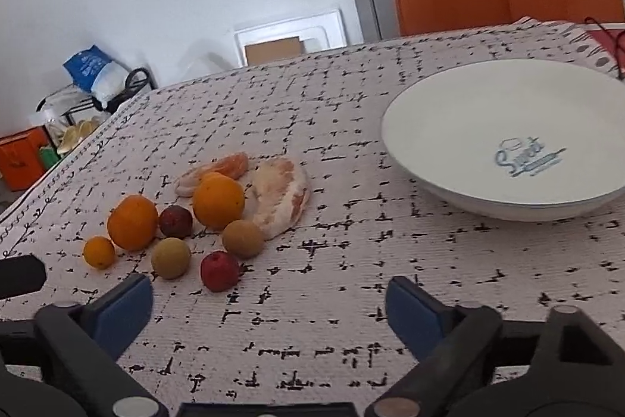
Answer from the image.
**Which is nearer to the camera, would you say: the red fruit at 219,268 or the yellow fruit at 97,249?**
red fruit

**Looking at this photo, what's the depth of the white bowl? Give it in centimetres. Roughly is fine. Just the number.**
30

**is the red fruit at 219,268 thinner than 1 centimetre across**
No.

